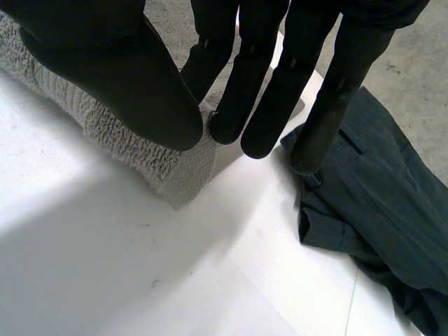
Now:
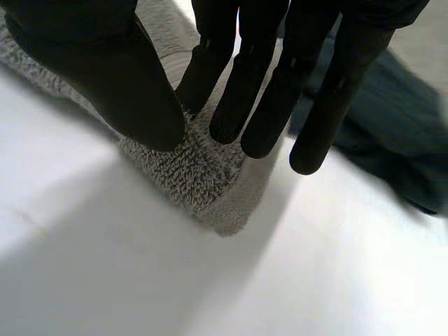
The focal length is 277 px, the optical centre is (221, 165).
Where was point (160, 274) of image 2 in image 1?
out of view
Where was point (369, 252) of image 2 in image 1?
out of view
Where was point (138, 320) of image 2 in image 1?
out of view
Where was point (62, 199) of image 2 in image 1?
out of view
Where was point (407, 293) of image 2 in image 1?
out of view
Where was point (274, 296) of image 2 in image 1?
out of view
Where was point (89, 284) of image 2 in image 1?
out of view
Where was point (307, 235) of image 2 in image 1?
out of view
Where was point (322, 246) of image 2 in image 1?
out of view
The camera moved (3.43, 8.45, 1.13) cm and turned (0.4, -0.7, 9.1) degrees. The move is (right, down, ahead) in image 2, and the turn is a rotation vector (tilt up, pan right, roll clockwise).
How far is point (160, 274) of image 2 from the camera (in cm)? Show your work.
Same point in image 1: out of view, so can't triangulate
Depth by eye ≈ 11.3 cm
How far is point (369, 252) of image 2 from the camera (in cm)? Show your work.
Same point in image 1: out of view, so can't triangulate
Depth by eye ≈ 18.3 cm
